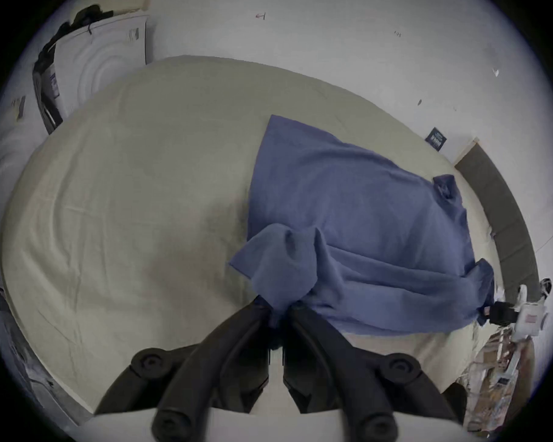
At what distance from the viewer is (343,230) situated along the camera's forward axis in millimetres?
190

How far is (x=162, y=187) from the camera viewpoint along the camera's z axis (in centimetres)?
15.4

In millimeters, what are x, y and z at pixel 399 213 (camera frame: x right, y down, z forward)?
(191, -13, 223)

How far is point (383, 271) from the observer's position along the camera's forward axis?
0.565 feet

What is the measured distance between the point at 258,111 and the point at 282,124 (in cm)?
6.3

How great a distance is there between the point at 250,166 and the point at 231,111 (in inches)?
5.76

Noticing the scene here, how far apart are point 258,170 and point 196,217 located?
0.293 feet

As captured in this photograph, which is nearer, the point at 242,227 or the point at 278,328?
the point at 278,328

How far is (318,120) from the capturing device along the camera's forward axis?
1.019 feet

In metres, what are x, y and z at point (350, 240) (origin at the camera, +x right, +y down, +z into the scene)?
(0.085, 0.022, 0.187)

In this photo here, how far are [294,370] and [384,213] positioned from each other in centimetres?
22.4

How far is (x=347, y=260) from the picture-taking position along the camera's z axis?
0.559 ft

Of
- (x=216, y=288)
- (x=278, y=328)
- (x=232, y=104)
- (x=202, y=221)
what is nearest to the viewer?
(x=278, y=328)

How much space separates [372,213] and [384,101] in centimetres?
96.1

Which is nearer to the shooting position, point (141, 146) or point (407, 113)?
point (141, 146)

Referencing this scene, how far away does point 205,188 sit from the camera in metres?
0.167

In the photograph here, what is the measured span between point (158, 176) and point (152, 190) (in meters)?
0.019

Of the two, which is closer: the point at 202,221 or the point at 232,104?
the point at 202,221

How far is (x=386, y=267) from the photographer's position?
0.567 ft

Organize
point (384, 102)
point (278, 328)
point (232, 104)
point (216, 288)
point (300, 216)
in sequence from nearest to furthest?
1. point (278, 328)
2. point (216, 288)
3. point (300, 216)
4. point (232, 104)
5. point (384, 102)

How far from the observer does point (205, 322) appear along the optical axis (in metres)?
0.113

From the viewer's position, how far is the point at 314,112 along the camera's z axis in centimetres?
33.4

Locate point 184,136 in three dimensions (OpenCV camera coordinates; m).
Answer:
(-0.127, -0.117, 0.197)
